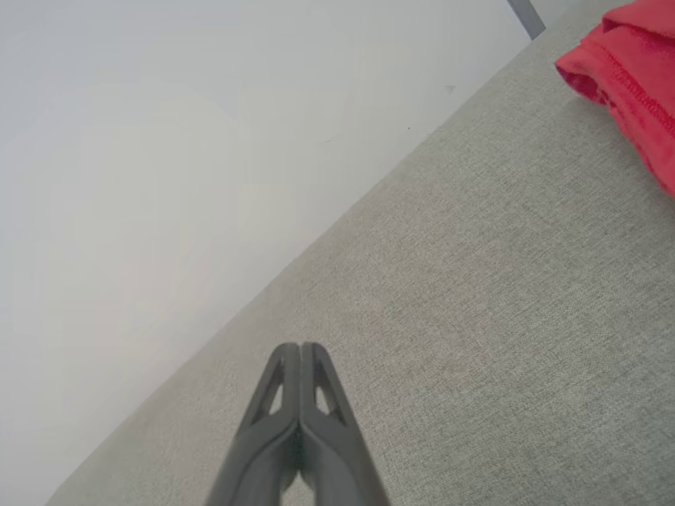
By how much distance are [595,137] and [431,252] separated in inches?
4.13

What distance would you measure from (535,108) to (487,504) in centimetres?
24.8

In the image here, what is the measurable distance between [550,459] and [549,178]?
151mm

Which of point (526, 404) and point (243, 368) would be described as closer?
point (526, 404)

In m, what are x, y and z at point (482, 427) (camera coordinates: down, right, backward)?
(0.074, 0.060, -0.191)

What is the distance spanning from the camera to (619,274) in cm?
19.6

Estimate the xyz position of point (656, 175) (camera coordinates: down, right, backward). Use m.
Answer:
(-0.030, 0.122, -0.186)

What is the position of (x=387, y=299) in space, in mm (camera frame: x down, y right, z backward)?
(30, 30, -283)

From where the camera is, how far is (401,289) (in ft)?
0.919

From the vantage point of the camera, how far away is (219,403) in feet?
1.166

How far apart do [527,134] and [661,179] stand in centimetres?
12.6

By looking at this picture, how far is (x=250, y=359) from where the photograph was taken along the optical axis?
362mm

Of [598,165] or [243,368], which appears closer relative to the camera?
[598,165]

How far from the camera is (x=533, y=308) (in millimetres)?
212

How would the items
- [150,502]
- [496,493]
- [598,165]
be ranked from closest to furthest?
[496,493] < [598,165] < [150,502]

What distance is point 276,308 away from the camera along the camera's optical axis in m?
0.393

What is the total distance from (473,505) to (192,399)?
0.297 metres

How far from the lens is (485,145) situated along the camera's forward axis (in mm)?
326

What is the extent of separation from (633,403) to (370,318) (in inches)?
5.75

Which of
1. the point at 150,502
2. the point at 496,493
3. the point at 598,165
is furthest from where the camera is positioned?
the point at 150,502

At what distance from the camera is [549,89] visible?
319 mm

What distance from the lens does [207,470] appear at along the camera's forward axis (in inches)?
12.00

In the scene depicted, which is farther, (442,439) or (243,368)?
(243,368)
